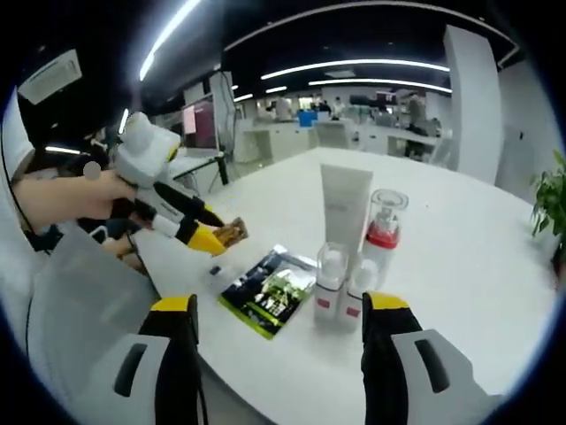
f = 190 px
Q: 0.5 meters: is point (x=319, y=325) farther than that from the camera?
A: nope
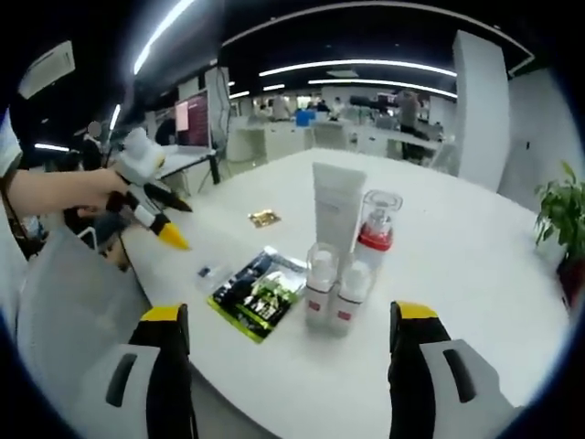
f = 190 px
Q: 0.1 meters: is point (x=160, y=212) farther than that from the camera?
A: yep
